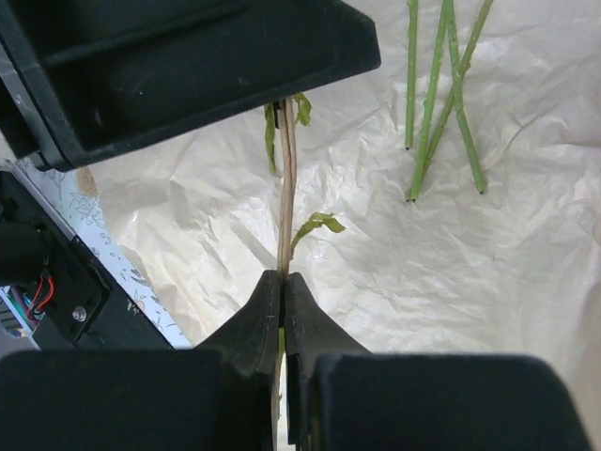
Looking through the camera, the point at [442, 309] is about 27 centimeters away.
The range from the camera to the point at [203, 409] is 3 centimeters.
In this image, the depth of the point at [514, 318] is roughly 25 centimeters.
